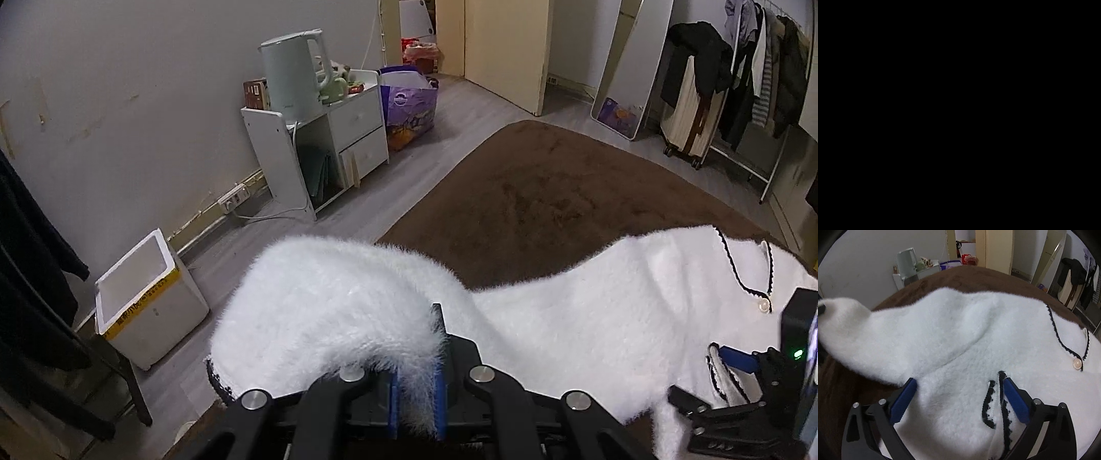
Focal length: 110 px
The real-world distance between the white fluffy cardigan at (959, 339) and the spot at pixel (907, 413) is approximately 10.3 cm.
The estimated distance from the spot at pixel (953, 343) to the spot at pixel (963, 411) is 7.4 cm.
The nearer to the camera, of the spot at pixel (887, 275) and the white fluffy cardigan at (959, 339), is the white fluffy cardigan at (959, 339).
From the lens, the spot at pixel (987, 379) is about 10.8 cm away.
Along the camera's viewing axis, the spot at pixel (886, 271) is 66.1 cm out.
The z-distance from the camera to the spot at pixel (963, 411) is 9.2 cm.
The estimated depth of the spot at pixel (970, 315) from the camera is 14.4 cm.
